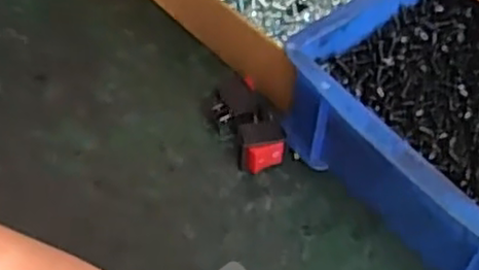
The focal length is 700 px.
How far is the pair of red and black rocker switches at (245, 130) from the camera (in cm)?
46.7
